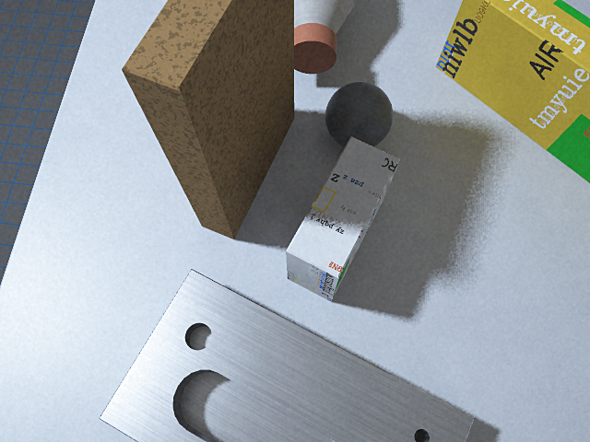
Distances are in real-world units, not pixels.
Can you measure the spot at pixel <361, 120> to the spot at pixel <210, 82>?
12 cm
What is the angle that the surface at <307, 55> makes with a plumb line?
0 deg
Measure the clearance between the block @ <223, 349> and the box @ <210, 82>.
3 cm
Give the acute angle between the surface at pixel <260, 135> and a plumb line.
0 deg
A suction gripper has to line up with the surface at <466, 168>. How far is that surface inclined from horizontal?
0 deg
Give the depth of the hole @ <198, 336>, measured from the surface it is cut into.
1 cm
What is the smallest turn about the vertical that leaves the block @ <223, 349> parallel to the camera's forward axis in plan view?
62 deg
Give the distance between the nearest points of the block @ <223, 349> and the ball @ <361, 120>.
11 cm
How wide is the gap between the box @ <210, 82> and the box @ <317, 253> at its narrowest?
4 cm
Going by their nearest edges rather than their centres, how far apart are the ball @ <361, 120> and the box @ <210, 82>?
2 cm
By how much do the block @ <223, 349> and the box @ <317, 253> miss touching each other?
2 cm
